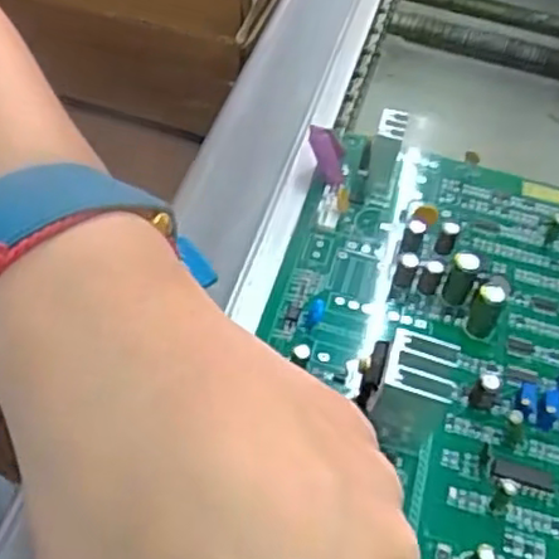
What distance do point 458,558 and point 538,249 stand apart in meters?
0.131

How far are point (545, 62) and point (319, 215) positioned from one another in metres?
0.294

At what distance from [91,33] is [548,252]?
0.851 feet

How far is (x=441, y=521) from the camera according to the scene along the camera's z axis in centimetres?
24.8

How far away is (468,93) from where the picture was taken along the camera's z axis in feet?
1.818

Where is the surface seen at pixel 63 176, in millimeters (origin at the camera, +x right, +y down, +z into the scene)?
(-51, -24, 185)

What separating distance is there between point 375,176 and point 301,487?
19.1 cm

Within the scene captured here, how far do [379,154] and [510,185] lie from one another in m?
0.062

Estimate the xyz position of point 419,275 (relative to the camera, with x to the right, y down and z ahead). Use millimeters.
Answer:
(52, -2, 293)

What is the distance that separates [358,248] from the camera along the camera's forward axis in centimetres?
31.1

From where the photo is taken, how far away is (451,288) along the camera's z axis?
29.5 centimetres

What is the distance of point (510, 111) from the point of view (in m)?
0.551

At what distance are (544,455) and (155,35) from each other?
27.8 cm

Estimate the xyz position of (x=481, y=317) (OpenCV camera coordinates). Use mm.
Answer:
(74, 13, 293)

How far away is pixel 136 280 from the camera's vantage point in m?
0.170

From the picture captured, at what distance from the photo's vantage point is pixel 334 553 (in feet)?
0.508

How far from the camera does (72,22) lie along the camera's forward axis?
1.356ft

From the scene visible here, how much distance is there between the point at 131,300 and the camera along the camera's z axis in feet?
0.542
